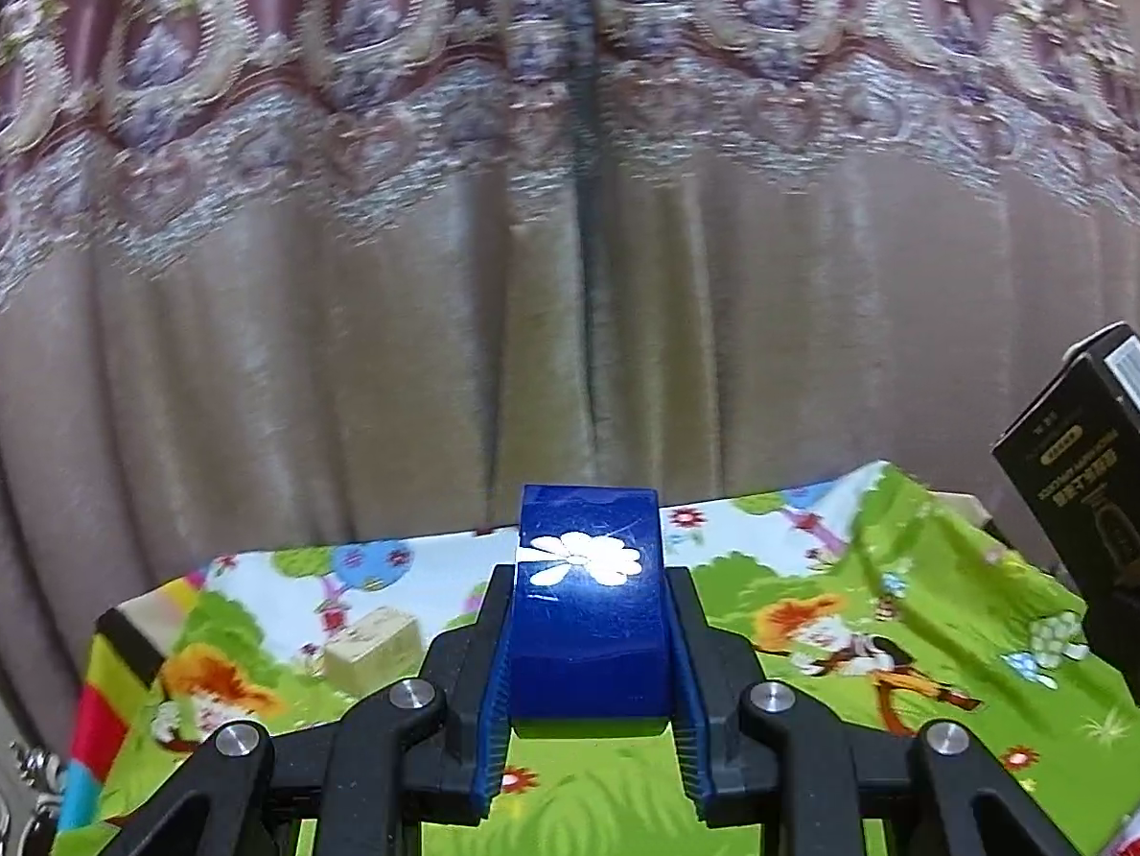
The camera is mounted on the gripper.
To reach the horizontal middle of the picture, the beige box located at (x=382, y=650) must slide right.
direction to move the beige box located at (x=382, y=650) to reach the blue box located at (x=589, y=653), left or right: right
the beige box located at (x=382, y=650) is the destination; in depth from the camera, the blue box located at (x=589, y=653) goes farther
